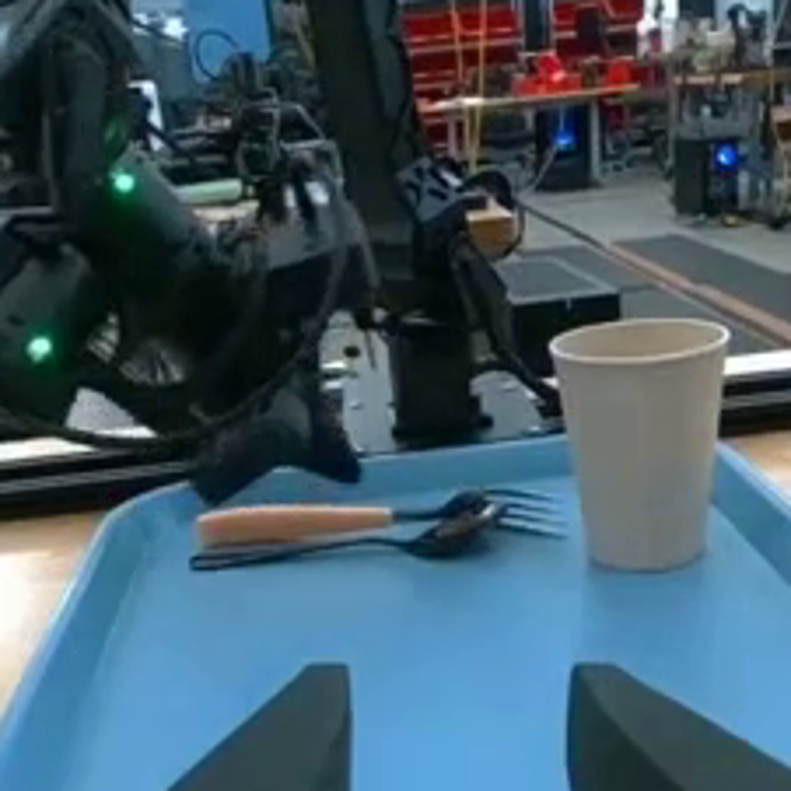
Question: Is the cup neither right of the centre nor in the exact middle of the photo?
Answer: no

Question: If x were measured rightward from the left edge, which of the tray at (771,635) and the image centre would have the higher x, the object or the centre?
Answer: the object

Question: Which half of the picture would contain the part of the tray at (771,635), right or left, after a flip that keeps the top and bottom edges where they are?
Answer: left

